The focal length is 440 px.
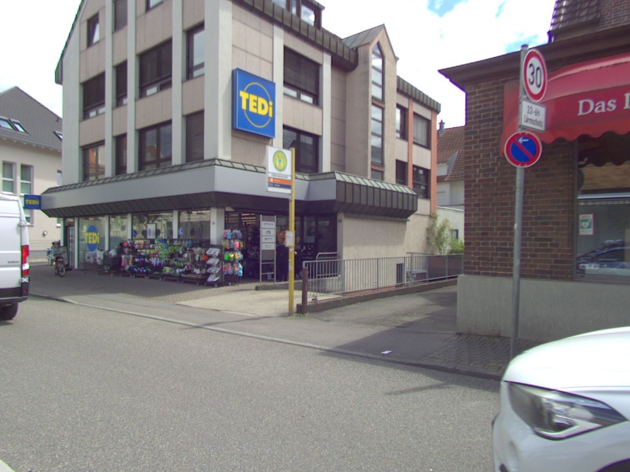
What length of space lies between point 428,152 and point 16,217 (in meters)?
24.8

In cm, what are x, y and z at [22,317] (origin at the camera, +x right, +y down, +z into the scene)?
(-574, 156, 822)

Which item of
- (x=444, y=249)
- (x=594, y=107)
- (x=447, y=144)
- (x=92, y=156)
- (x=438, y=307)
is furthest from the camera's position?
(x=447, y=144)

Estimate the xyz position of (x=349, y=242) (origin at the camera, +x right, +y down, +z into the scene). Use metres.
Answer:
(1.33, 0.23, 17.57)

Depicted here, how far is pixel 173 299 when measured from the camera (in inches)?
472

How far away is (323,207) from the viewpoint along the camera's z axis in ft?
55.0

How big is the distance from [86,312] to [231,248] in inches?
203

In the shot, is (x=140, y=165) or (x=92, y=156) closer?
(x=140, y=165)

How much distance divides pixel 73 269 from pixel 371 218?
573 inches

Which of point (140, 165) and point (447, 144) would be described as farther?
point (447, 144)

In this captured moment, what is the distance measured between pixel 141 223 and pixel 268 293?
7838mm

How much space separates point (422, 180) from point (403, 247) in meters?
8.56

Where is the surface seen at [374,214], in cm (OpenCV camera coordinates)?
(247, -87, 1907)

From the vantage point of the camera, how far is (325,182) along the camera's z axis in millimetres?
16415

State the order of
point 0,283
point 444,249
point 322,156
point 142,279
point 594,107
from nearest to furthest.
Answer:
point 594,107
point 0,283
point 142,279
point 322,156
point 444,249

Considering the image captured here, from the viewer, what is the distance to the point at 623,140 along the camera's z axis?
7472mm

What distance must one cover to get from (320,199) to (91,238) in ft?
37.2

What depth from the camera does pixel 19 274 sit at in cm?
765

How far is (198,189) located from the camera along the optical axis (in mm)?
13582

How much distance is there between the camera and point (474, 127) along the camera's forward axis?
7414mm

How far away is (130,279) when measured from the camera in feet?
54.4

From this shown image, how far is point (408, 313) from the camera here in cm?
989

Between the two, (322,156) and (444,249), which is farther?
(444,249)
